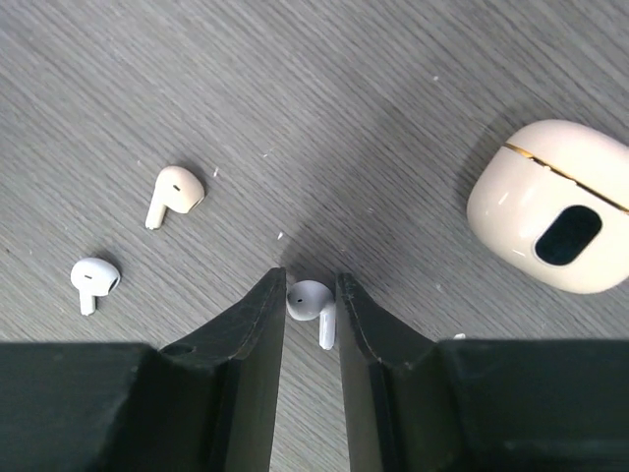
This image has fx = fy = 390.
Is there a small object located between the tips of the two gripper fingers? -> Yes, there is.
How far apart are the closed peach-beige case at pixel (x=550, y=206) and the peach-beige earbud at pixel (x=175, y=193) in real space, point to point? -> Just about 121 millimeters.
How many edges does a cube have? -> A cube has twelve edges.
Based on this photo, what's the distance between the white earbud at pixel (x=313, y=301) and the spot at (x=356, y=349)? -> Looks like 73 millimeters.
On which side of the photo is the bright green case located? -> The right side, but it is peach-beige, not green.
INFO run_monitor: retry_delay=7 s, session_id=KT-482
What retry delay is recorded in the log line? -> The recorded retry delay is 7 s.
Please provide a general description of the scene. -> Three small earbuds, one of them peach-beige and the others whitish, lie on a grey surface with a wood-grain pattern. A closed peach-beige case with a dark oval on its side is partly visible at the right. Two dark gripper fingers extend from the bottom edge, with one earbud between their tips.
